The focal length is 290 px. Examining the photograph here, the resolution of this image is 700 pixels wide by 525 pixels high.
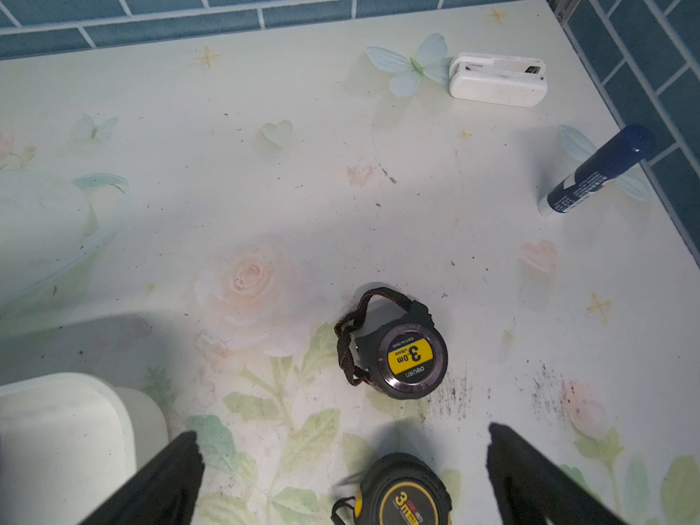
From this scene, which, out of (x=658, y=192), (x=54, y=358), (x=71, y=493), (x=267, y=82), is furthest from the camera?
(x=658, y=192)

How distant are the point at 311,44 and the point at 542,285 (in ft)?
1.226

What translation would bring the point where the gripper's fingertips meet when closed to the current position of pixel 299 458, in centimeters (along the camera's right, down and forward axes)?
(-3.7, 9.1, 13.3)

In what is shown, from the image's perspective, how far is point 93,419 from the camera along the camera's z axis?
223 mm

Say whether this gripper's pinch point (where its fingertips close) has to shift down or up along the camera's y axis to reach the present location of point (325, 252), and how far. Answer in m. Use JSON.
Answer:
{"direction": "up", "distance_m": 0.062}

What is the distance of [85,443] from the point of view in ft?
0.711

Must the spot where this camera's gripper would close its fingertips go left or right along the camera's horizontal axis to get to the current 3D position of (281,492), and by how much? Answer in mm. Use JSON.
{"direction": "left", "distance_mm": 50}

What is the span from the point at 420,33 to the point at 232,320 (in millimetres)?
407

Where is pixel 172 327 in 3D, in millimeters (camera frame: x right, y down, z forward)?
(-158, 55, 252)

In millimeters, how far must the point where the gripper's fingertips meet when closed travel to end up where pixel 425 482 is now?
142

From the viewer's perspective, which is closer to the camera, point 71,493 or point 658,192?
point 71,493

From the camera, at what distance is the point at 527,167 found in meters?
0.339

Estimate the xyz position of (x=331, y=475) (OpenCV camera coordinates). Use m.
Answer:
(-0.015, 0.156, 0.225)

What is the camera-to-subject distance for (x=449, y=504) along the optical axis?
194 millimetres

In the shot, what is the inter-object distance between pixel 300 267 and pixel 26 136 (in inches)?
13.02

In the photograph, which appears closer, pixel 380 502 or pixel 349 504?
pixel 380 502

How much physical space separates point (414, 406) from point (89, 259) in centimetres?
32.2

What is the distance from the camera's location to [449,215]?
0.311 m

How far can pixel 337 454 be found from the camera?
23.0 cm

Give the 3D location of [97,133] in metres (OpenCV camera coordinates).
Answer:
(-0.277, -0.131, 0.314)

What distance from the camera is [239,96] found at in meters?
0.345

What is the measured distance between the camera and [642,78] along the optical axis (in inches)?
15.49

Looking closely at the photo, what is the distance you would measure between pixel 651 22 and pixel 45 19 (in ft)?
2.355

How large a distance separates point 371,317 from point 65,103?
0.407 metres

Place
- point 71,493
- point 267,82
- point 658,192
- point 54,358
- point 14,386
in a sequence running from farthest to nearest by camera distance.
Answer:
point 658,192 > point 267,82 > point 54,358 > point 71,493 > point 14,386

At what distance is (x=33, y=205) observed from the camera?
28.0 centimetres
